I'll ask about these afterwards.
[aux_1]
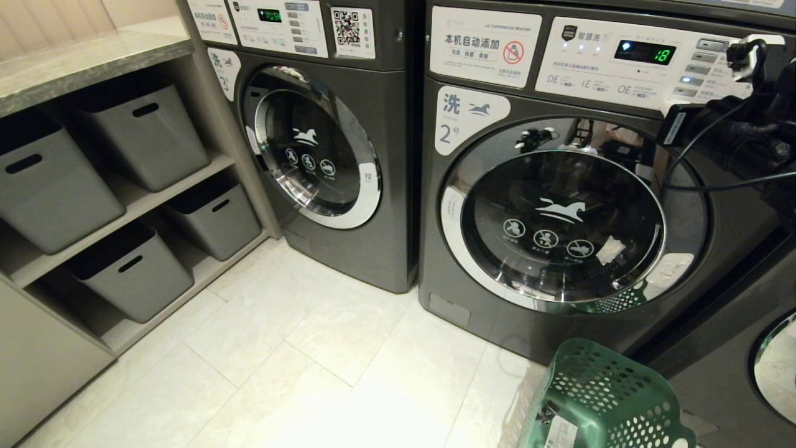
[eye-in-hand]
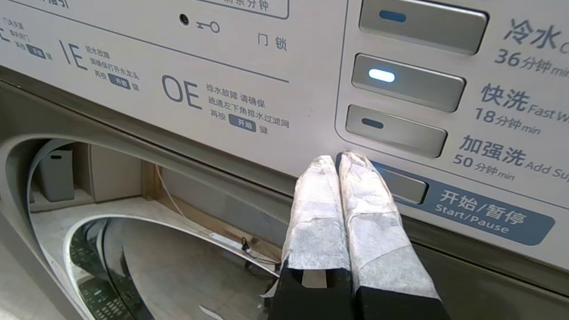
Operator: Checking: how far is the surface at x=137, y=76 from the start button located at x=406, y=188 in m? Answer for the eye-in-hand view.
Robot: 0.111
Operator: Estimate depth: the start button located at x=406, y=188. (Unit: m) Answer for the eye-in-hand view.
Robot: 0.130
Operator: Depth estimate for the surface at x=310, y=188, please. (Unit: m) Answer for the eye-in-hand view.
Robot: 0.112
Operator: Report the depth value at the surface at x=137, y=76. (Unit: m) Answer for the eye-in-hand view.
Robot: 0.157
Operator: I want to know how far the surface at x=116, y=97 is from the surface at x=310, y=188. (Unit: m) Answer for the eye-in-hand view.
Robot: 0.106
